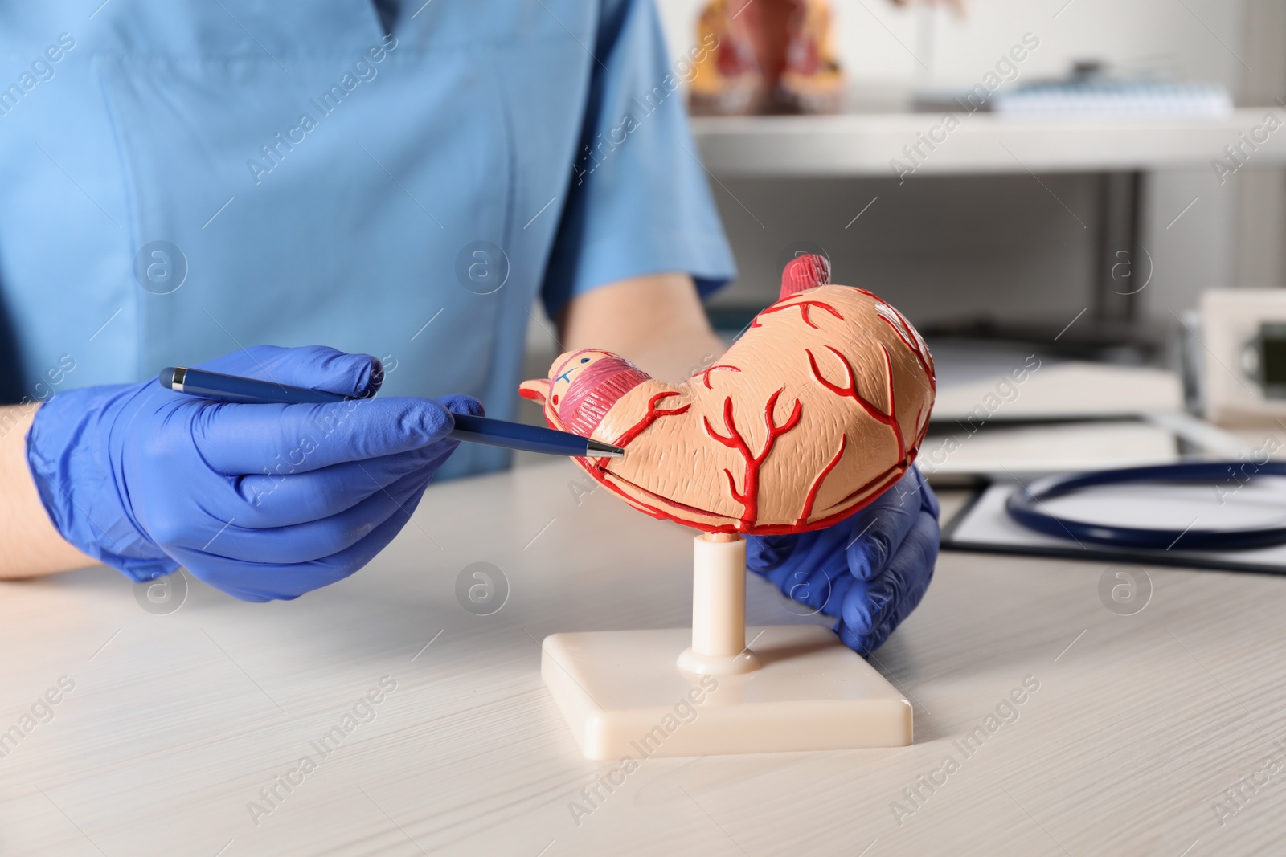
Q: How far off is the model display stand near x=720, y=680 from whoever took this picture in mm? Roughly is fine. Answer in a sentence.
A: Relative to the camera, the model display stand near x=720, y=680 sits at a depth of 509 mm.
Q: please estimate depth for the blue latex glove near x=239, y=473
Use mm. Roughly is fine. Answer in a sentence.
A: The camera is separated from the blue latex glove near x=239, y=473 by 535 mm.
Q: depth from camera for the anatomical stomach model near x=759, y=414
Use mm. Roughly is fine. Answer in a sentence.
A: The camera depth at the anatomical stomach model near x=759, y=414 is 501 mm.
Q: Who is nearer to the camera, the black pen near x=321, y=397 or the spot at pixel x=160, y=95? Answer in a sentence.
A: The nearer to the camera, of the black pen near x=321, y=397 and the spot at pixel x=160, y=95, is the black pen near x=321, y=397.
Q: What's the range from the camera to the stand post near x=719, y=608 in mm? Roughly is fine. Answer in a sentence.
A: In camera coordinates, the stand post near x=719, y=608 has a depth of 516 mm.
